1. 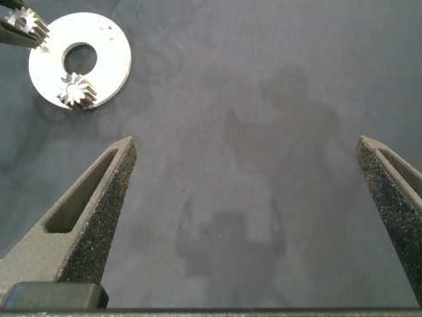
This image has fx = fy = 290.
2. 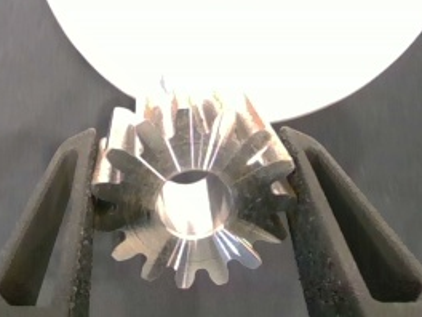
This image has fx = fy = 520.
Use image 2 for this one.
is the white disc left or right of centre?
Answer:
right
